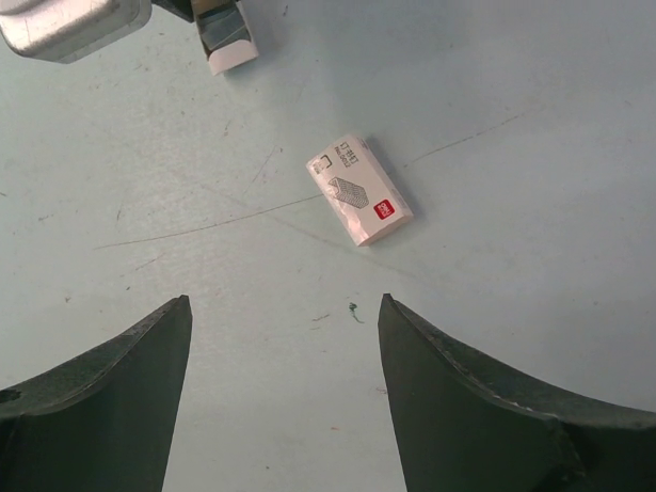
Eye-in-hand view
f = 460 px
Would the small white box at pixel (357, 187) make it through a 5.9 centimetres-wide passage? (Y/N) Y
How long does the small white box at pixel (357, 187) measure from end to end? 5.6 centimetres
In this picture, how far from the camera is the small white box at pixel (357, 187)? 23.9 centimetres
